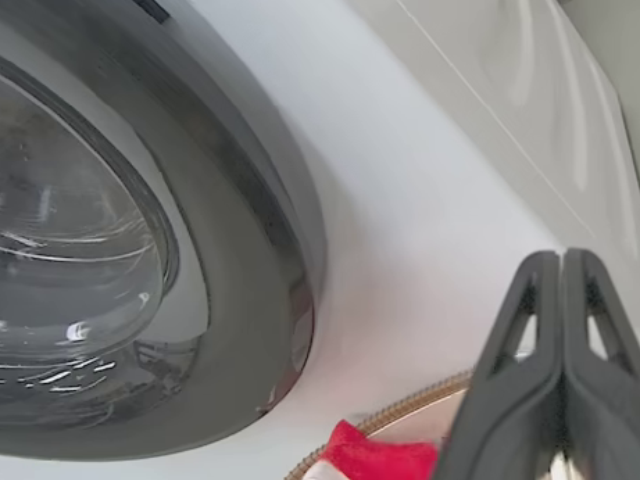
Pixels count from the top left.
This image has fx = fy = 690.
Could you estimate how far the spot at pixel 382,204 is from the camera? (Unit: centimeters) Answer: Approximately 40.8 cm.
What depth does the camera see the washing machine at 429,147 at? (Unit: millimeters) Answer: Approximately 371 mm.
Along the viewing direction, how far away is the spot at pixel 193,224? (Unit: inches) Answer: Approximately 15.7 in.
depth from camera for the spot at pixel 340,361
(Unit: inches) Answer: Approximately 20.8 in.
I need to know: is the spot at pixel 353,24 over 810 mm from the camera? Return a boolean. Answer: False
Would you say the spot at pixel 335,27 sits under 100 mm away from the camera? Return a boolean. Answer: False
